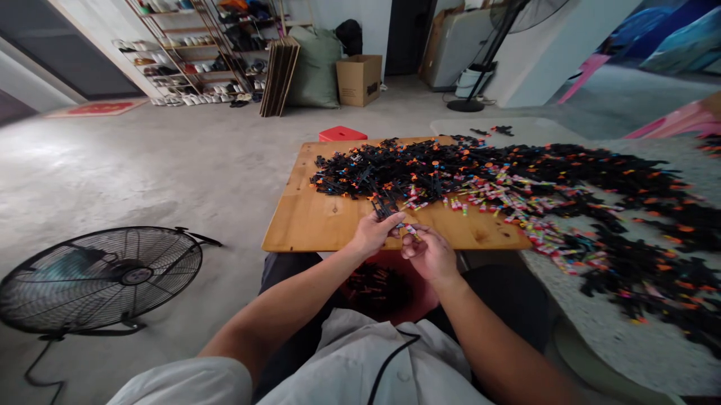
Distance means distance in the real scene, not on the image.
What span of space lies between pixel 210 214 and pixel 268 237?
1082mm

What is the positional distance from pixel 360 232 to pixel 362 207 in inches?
8.27

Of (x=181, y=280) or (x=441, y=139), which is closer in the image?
(x=441, y=139)

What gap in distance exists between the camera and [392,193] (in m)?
0.549

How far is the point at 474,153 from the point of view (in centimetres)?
58.9

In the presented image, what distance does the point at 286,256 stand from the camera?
0.468 meters

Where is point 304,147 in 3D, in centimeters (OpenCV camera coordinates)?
(-22.3, -35.8, 82.9)

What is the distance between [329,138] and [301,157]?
0.534 meters

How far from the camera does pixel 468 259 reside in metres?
0.789

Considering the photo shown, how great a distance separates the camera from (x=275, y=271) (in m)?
0.452

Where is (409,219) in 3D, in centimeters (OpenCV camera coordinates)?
(16.4, 5.5, 51.3)

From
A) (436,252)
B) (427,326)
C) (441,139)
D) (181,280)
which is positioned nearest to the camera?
(436,252)

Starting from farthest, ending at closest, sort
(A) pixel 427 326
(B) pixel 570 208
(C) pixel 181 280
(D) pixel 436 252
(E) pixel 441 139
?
(C) pixel 181 280, (E) pixel 441 139, (B) pixel 570 208, (A) pixel 427 326, (D) pixel 436 252

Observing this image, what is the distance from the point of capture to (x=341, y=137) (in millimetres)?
1183

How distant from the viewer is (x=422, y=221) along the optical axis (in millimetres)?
509

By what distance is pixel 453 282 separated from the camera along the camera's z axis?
12.23 inches

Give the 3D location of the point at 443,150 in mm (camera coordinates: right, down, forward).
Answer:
(302, -239, 591)

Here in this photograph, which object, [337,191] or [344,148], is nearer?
[337,191]

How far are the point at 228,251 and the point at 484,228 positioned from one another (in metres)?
1.245

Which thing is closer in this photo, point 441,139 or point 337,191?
point 337,191

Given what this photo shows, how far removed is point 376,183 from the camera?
561 millimetres

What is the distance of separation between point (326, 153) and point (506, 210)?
66.4 centimetres

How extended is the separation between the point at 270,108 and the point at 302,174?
2.486m
